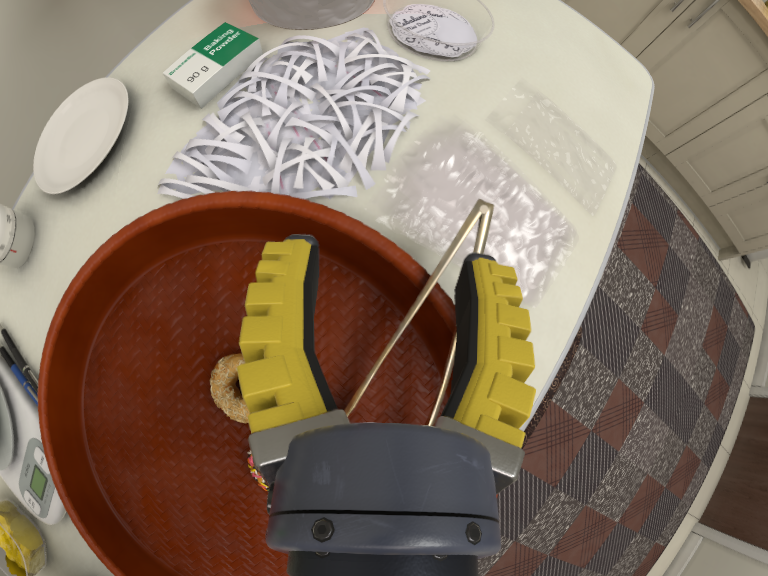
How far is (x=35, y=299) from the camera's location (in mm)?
243

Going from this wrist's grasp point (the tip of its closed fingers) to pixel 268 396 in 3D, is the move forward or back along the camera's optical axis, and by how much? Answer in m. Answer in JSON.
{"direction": "back", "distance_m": 0.046}

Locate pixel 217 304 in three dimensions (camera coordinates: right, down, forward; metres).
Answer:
(-0.137, 0.014, 0.265)

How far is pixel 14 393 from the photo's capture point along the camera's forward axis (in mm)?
206

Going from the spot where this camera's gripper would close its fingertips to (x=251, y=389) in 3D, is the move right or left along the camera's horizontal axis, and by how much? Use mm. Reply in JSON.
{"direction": "left", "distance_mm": 33}

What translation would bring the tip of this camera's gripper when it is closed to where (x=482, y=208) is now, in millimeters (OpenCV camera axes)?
(62, -52, 93)

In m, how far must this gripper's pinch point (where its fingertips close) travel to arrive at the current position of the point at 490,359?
0.05

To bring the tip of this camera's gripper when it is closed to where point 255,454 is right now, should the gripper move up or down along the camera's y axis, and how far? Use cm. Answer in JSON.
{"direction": "down", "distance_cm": 3.3}

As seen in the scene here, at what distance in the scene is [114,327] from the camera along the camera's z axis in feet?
0.82

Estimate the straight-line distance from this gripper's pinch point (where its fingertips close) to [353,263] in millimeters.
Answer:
157

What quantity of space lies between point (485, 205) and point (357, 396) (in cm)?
15.5

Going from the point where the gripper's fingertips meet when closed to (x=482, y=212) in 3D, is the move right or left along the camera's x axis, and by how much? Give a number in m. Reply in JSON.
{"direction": "right", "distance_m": 0.062}

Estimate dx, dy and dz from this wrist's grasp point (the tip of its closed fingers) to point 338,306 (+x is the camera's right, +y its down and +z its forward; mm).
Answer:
(-38, 14, 153)

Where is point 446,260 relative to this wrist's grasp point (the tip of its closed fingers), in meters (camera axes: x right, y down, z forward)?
(0.038, -0.019, 0.101)

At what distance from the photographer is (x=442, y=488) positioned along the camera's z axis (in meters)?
0.05

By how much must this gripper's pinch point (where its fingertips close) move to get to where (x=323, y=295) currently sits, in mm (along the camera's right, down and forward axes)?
(-50, 5, 153)

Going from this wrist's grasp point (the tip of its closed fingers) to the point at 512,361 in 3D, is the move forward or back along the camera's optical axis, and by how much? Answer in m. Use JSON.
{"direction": "back", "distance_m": 0.033}

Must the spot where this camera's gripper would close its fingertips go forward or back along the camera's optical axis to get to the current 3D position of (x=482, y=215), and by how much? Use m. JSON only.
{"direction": "forward", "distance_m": 0.094}

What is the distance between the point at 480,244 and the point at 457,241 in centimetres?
1.5

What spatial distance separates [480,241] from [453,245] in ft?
0.06
